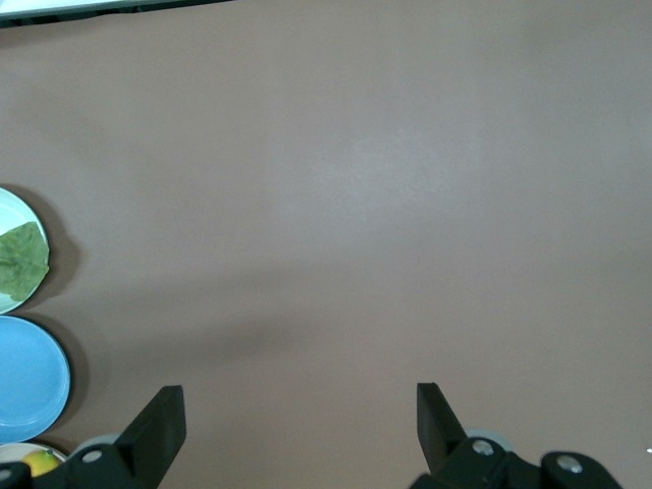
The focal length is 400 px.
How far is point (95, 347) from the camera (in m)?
0.628
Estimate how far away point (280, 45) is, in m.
0.611
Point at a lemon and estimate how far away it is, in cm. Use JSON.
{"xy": [42, 460], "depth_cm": 60.9}
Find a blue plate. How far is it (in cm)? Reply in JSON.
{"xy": [35, 371], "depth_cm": 61.6}
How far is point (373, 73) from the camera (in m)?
0.616
